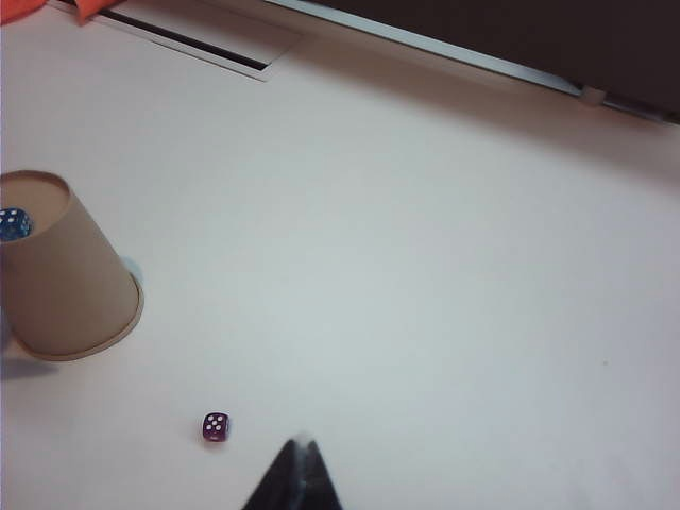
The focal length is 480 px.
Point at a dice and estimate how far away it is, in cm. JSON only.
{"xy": [216, 424], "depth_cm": 26.0}
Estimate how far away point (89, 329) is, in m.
0.287
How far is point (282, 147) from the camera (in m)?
0.431
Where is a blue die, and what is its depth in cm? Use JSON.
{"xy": [15, 220], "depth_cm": 22.9}
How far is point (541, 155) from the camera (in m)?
0.450
